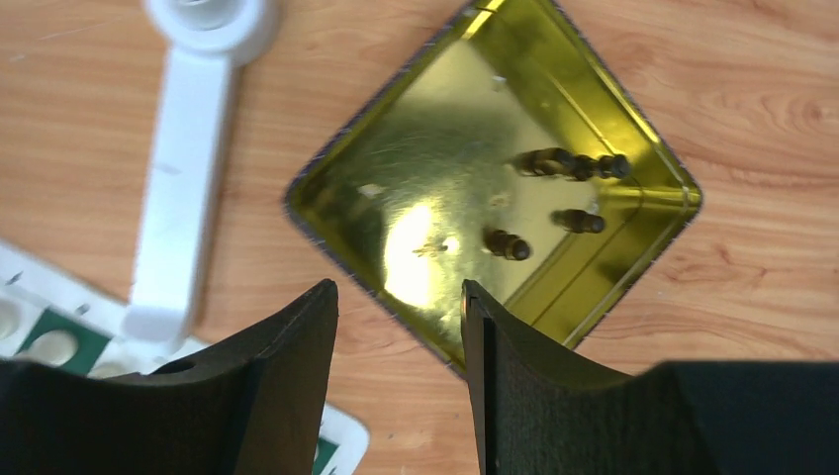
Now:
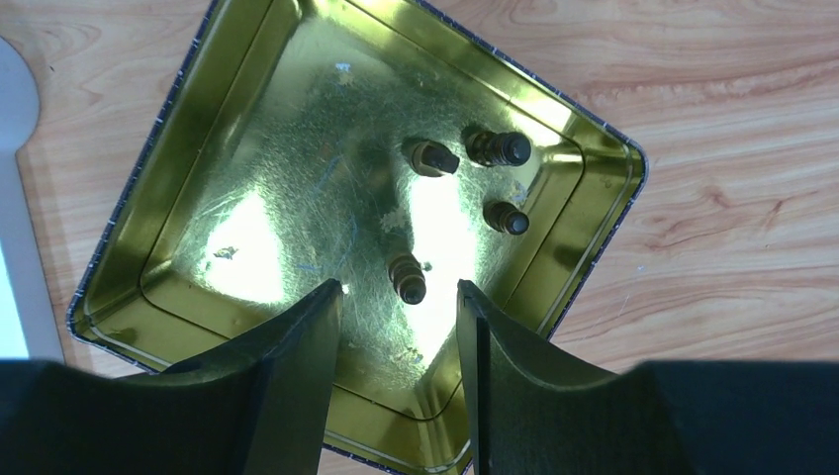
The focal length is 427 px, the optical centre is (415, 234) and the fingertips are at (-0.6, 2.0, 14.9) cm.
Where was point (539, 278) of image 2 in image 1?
[585, 283]
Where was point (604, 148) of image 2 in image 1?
[664, 187]
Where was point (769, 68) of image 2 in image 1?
[773, 170]
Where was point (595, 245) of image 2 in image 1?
[642, 263]
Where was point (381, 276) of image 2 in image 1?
[476, 242]
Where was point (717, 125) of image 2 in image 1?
[734, 200]
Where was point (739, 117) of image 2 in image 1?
[749, 199]
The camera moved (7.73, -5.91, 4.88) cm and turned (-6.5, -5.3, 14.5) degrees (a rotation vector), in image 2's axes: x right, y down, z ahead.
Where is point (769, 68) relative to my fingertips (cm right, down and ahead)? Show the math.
Same point in image 1: (773, 170)
Lens distortion: small
Without the rotation = (773, 170) rotated by (6.5, 5.3, -14.5) degrees = (823, 6)
Shift in y = 6 − 68 = -62 px
Pixels from centre = 6 − 234 = -228 px
Depth = (focal length × move down − pixels from centre × move ahead) ÷ shift = (427 × (-5.91) − (-228) × 4.88) ÷ (-62) = (-2523.57 − (-1112.64)) ÷ (-62) = -1410.93 ÷ (-62) = 22.8 cm
Right of the camera ≈ 19.1 cm
Down from the camera ≈ -8.9 cm
From the fingertips = (right, down, depth) − fingertips = (19.1, -8.9, 22.8) − (-0.6, 2.0, 14.9) = (19.7, -10.9, 7.9) cm
If I closed now, would that point be between the fingertips? no
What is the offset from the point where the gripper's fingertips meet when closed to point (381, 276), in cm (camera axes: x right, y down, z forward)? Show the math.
Same point in image 1: (476, 242)
Lens distortion: small
Without the rotation = (476, 242) rotated by (6.5, 5.3, -14.5) degrees = (511, 173)
Shift in x = 511 − 381 = 130 px
Pixels from centre = 511 − 415 = 96 px
Depth = (focal length × move right − pixels from centre × move ahead) ÷ shift = (427 × 7.73 − 96 × 4.88) ÷ 130 = (3300.71 − 468.48) ÷ 130 = 2832.23 ÷ 130 = 21.8 cm
Right of the camera = (x − centre x) × depth ÷ focal length = (381 − 415) × 21.8 ÷ 427 = -1.7 cm
Down from the camera = (y − centre y) × depth ÷ focal length = (276 − 234) × 21.8 ÷ 427 = 2.1 cm
From the fingertips = (right, down, depth) − fingertips = (-1.7, 2.1, 21.8) − (-0.6, 2.0, 14.9) = (-1.1, 0.1, 6.9) cm
If I closed now, would that point be between the fingertips? no
